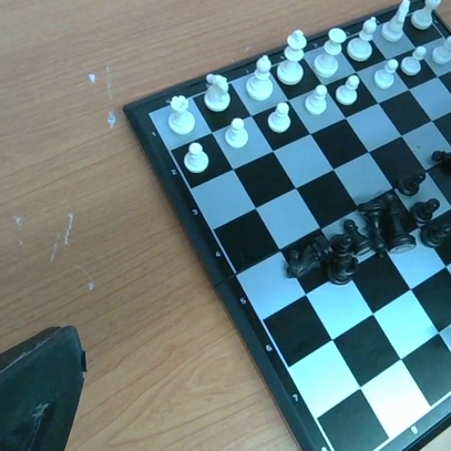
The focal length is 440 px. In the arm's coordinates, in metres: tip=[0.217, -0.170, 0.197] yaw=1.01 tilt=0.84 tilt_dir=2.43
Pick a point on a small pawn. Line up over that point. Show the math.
Small pawn: at (385, 78)
Where the gripper would land: (231, 368)
Gap right in the image ≈ 0.108 m
Gap up in the image ≈ 0.208 m
Image right, in the arm's axes = (cos(yaw), sin(yaw)) = (cos(1.01), sin(1.01)) = (0.532, 0.847)
Image up, in the arm's axes = (-sin(yaw), cos(yaw)) = (-0.847, 0.532)
Move = gap right × image right + gap up × image up = 0.108 × (0.532, 0.847) + 0.208 × (-0.847, 0.532) = (-0.119, 0.202) m
Target = tip + move = (0.217, -0.170) + (-0.119, 0.202) = (0.098, 0.032) m
Distance to move = √((-0.119)² + 0.202²) = 0.234 m
Lined up before moving (within 0.02 m)? 0.234 ≥ 0.02, so no
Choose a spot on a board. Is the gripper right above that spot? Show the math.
Board: at (365, 367)
Where the gripper would land: (231, 368)
Gap right in the image ≈ 0.079 m
Gap up in the image ≈ 0.001 m
Image right, in the arm's axes = (cos(yaw), sin(yaw)) = (cos(1.01), sin(1.01)) = (0.532, 0.847)
Image up, in the arm's axes = (-sin(yaw), cos(yaw)) = (-0.847, 0.532)
Move = gap right × image right + gap up × image up = 0.079 × (0.532, 0.847) + 0.001 × (-0.847, 0.532) = (0.041, 0.067) m
Target = tip + move = (0.217, -0.170) + (0.041, 0.067) = (0.258, -0.103) m
Distance to move = √(0.041² + 0.067²) = 0.079 m
Lined up (within 0.02 m)? 0.079 ≥ 0.02, so no
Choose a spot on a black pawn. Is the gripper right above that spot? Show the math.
Black pawn: at (421, 211)
Where the gripper would land: (231, 368)
Gap right in the image ≈ 0.125 m
Gap up in the image ≈ 0.101 m
Image right, in the arm's axes = (cos(yaw), sin(yaw)) = (cos(1.01), sin(1.01)) = (0.532, 0.847)
Image up, in the arm's axes = (-sin(yaw), cos(yaw)) = (-0.847, 0.532)
Move = gap right × image right + gap up × image up = 0.125 × (0.532, 0.847) + 0.101 × (-0.847, 0.532) = (-0.019, 0.160) m
Target = tip + move = (0.217, -0.170) + (-0.019, 0.160) = (0.198, -0.010) m
Distance to move = √((-0.019)² + 0.160²) = 0.161 m
Lined up (within 0.02 m)? 0.161 ≥ 0.02, so no
